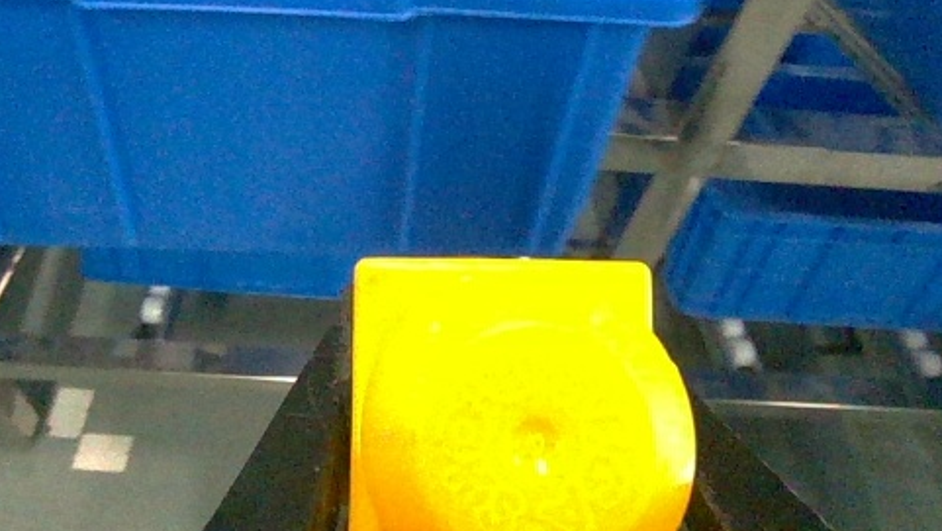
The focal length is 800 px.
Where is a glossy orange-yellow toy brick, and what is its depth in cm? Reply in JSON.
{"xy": [521, 469], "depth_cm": 6.4}
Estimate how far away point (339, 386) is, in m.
0.079
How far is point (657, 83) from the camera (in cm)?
53.8
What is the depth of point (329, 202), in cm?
37.7
